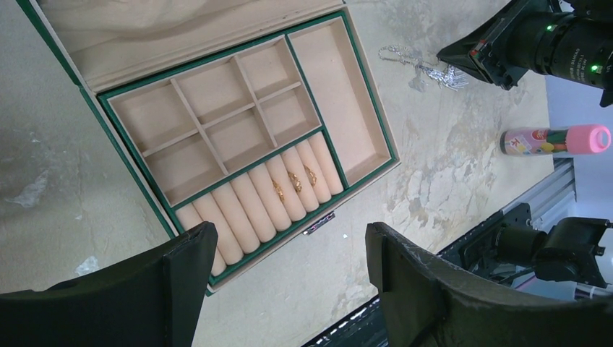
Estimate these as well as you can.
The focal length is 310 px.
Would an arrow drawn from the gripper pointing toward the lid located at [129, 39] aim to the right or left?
Left

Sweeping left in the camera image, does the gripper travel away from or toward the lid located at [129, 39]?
Toward

